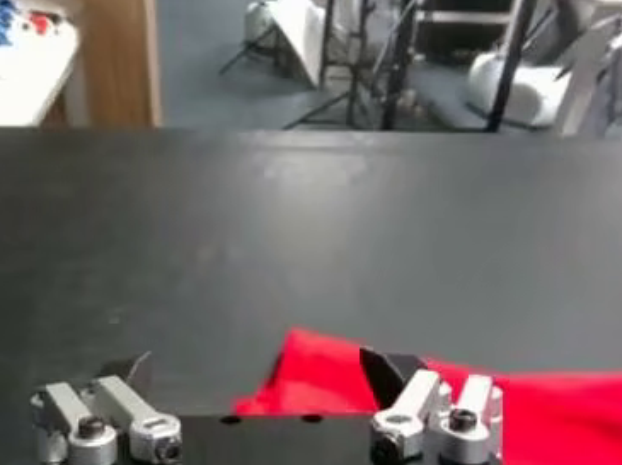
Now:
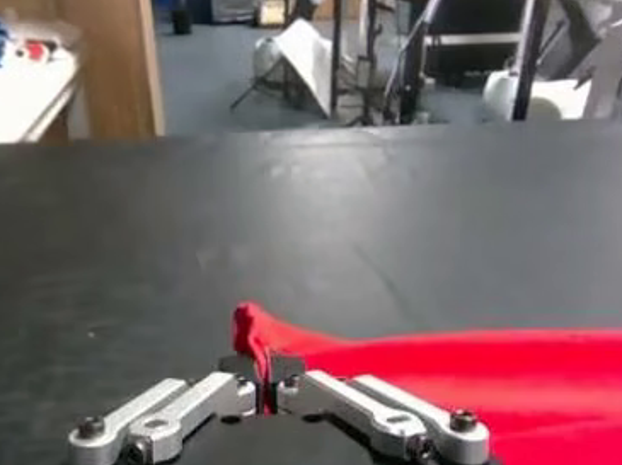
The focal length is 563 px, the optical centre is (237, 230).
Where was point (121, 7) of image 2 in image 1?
out of view
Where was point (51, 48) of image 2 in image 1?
[55, 21]
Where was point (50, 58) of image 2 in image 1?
[54, 32]
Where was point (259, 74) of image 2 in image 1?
[251, 38]
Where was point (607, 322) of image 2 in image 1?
[528, 329]
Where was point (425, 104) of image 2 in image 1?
[412, 81]
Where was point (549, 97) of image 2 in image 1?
[532, 84]
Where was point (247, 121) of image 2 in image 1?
[235, 87]
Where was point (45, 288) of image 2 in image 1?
[70, 275]
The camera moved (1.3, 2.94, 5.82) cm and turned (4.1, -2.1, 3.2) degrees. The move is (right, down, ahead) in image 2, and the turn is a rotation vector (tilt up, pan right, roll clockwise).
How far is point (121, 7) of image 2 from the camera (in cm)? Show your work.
Match in image 1: out of view, so can't triangulate
Depth by eye ≈ 91.4 cm
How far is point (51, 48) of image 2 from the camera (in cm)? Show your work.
Match in image 1: (55, 21)
Lens distortion: small
Corrected for the turn = (55, 21) rotated by (-4.1, 2.1, -3.2) degrees = (72, 77)
Parallax in y = 77 - 48 = 29 px
Pixels from centre = 77 - 230 = -153 px
Depth = (focal length × move down - pixels from centre × move ahead) / parallax = (563 × 2.94 - (-153) × 5.82) / 29 = (1655.22 - (-890.46)) / 29 = 2545.68 / 29 = 87.8 cm
